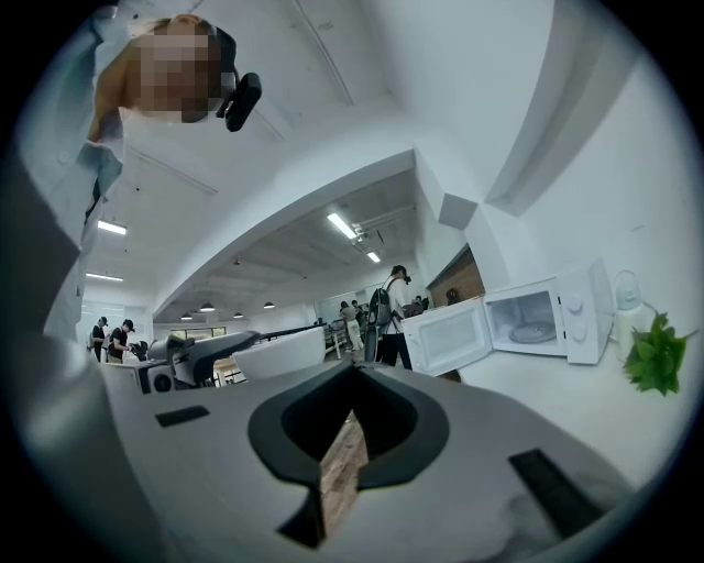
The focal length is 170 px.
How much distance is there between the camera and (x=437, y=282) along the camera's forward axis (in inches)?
136.31

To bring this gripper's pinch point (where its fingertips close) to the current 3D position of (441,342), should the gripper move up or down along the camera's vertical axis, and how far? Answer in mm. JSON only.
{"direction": "down", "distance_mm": 189}

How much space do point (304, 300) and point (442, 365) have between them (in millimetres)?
4443

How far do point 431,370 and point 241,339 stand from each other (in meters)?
0.61

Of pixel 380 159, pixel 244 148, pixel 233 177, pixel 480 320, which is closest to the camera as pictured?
pixel 480 320

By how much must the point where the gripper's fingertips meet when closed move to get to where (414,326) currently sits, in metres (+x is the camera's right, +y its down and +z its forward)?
(0.225, 0.120, 0.461)

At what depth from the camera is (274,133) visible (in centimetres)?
142.3

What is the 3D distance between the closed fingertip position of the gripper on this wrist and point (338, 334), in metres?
4.45

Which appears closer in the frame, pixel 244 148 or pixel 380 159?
pixel 380 159

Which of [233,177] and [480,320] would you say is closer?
[480,320]

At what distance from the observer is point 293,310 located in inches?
179.28

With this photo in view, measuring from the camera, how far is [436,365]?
53.3 cm

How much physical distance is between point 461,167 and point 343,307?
3920 millimetres

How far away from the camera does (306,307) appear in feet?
14.75

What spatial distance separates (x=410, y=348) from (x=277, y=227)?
1.60m

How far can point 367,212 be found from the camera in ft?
10.45

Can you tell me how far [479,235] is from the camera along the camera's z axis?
0.85 metres

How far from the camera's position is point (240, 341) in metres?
0.15

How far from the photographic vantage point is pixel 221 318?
4.63 m

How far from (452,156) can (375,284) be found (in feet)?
12.44

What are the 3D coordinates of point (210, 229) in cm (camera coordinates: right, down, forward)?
(-197.9, -67.7, 182.5)

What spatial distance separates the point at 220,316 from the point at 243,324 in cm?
87.5

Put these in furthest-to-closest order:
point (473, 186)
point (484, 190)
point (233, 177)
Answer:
point (233, 177)
point (473, 186)
point (484, 190)

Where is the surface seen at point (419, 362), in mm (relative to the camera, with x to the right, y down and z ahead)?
(238, 305, 540)

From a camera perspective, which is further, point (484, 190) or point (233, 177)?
point (233, 177)

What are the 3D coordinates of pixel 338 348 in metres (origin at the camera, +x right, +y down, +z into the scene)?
(-0.402, 1.795, 4.057)

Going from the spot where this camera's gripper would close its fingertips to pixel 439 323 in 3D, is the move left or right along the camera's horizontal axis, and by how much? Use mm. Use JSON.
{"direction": "right", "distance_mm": 327}
